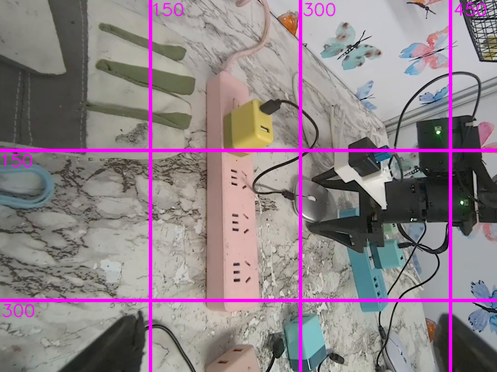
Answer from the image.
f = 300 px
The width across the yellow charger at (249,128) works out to 51 mm.
